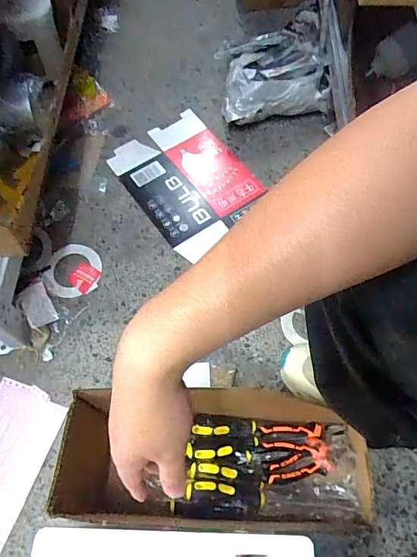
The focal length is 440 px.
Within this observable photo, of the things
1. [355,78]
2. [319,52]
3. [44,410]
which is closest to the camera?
[44,410]

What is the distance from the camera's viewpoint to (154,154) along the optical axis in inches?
39.34

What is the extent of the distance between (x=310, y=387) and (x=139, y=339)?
0.497m

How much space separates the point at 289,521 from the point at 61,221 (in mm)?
695

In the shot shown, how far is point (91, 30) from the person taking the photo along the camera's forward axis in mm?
1170

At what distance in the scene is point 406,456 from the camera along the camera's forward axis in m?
0.697

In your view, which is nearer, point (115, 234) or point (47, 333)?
point (47, 333)

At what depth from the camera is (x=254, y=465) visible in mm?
651

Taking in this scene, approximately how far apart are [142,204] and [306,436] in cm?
56.1

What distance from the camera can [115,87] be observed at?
1.100 meters

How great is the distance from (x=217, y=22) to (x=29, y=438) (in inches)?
43.93

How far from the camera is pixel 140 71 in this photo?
112.8 cm

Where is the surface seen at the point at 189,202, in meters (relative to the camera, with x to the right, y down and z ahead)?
(-0.039, -0.160, 0.933)

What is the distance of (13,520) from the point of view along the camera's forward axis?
0.682 meters

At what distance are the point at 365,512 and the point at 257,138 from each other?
76.6 centimetres

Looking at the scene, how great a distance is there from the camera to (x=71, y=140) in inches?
39.93

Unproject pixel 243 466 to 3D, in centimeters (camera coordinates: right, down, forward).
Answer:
(5.2, 27.6, 64.7)

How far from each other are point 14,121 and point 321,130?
0.650 m

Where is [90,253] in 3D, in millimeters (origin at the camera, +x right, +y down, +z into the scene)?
(-238, -51, 888)

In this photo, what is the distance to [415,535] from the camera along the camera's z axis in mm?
650

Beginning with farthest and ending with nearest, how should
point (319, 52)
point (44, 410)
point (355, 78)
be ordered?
point (319, 52), point (355, 78), point (44, 410)

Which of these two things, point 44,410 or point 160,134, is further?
point 160,134
